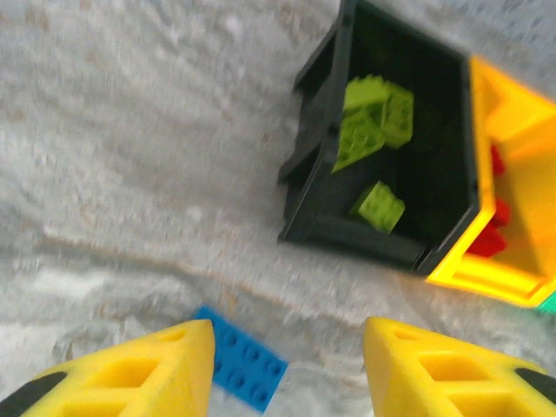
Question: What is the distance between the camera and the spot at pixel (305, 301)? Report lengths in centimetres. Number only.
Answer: 24.4

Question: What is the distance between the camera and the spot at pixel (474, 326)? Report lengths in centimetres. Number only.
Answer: 29.9

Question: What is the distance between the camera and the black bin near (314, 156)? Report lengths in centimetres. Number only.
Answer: 20.9

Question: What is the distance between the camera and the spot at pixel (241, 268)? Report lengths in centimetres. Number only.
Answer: 23.2

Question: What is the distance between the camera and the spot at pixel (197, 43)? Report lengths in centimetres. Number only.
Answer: 27.1

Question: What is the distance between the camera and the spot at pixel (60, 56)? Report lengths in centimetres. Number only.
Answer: 22.5

